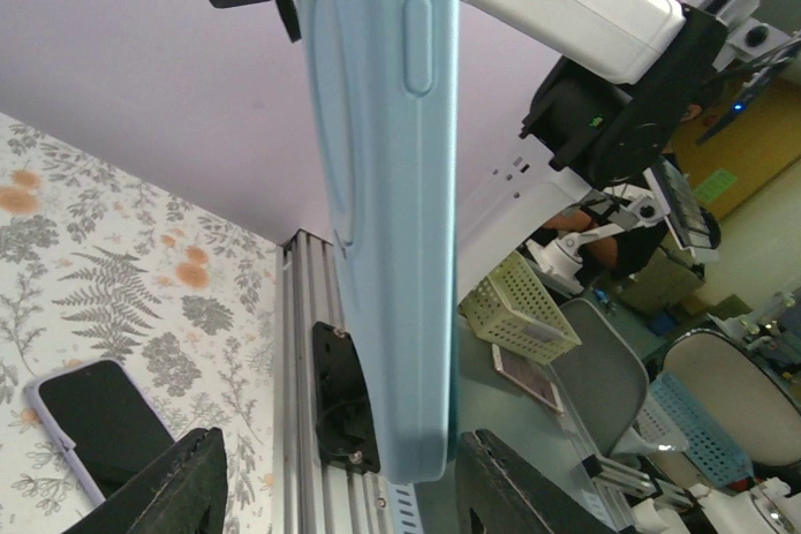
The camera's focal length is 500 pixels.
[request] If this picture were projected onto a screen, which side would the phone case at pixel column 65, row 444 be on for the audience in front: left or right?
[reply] left
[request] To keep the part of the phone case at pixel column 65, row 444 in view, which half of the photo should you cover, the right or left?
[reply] right
